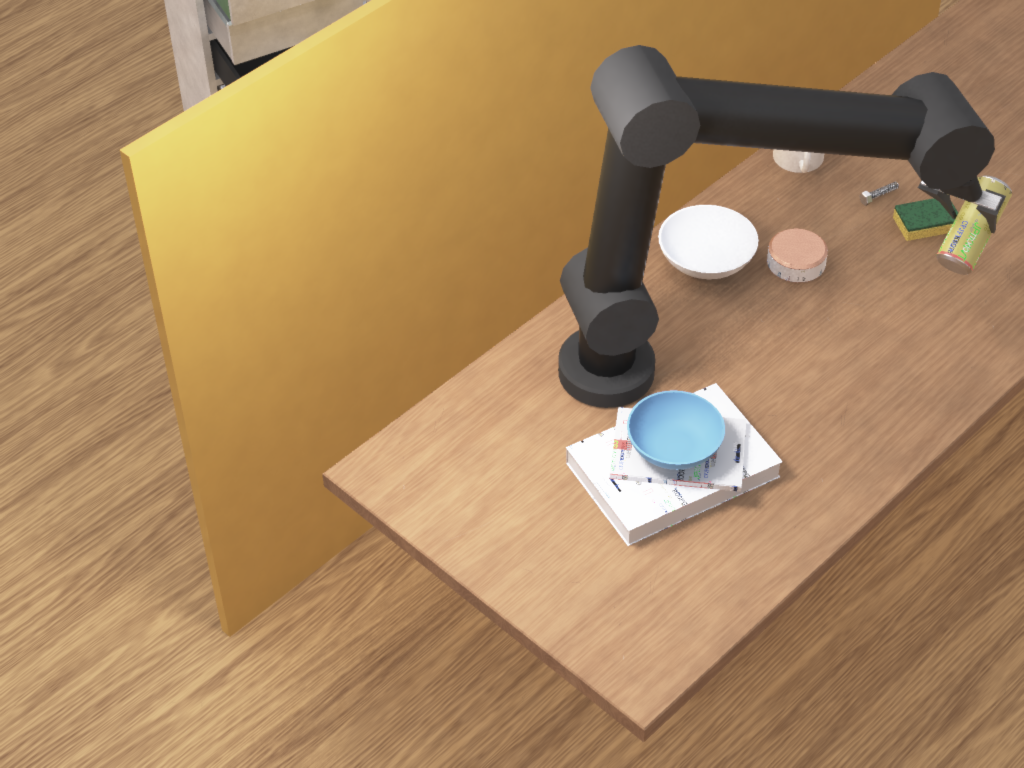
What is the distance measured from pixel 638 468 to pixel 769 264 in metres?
0.46

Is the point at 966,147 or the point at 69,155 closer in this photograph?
the point at 966,147

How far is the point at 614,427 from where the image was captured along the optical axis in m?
2.53

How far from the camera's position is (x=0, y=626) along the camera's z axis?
3178 millimetres

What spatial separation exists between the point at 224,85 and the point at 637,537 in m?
1.73

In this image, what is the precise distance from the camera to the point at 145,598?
3213 mm

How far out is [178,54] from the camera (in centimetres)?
392.4

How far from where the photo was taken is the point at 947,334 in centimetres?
268.5

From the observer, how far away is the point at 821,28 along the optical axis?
11.699 feet

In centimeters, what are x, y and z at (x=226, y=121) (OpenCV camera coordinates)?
(-37.2, -34.2, 248.9)

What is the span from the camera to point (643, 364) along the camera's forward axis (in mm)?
2605

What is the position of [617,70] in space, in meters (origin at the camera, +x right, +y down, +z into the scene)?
(0.126, -0.376, 2.288)

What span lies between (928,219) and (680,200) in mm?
772

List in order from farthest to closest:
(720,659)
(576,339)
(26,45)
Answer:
1. (26,45)
2. (576,339)
3. (720,659)

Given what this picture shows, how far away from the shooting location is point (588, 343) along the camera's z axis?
98.47 inches

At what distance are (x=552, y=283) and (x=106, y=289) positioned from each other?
944mm

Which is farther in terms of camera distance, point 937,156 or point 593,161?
point 593,161
